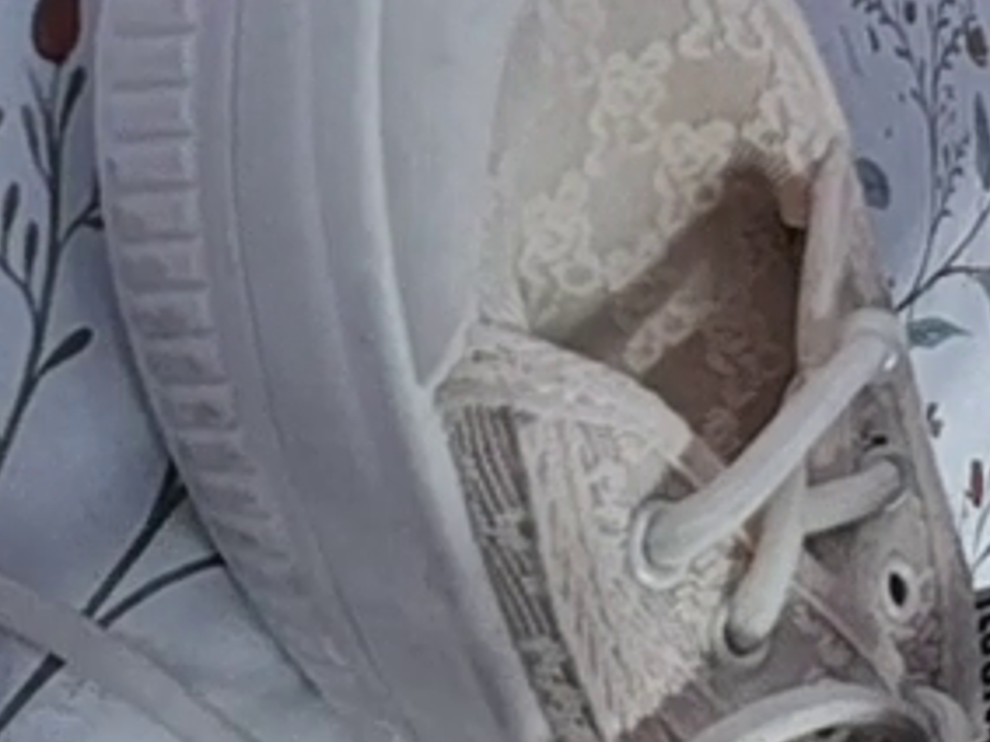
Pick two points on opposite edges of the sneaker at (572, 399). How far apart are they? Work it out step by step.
True size ~ 8.4 cm
Edges: (198, 503), (889, 313)
Apparent size = sqrt((889 - 198)**2 + (503 - 313)**2) = 717 px
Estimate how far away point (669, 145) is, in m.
0.146
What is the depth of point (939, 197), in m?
0.262
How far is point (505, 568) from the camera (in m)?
0.109
